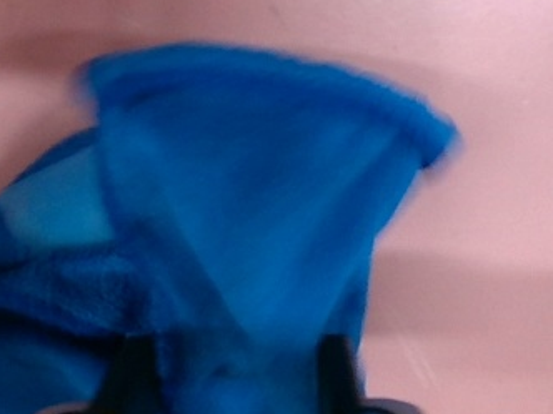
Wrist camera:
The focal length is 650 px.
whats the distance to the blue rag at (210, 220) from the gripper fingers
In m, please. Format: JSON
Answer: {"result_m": 0.041}
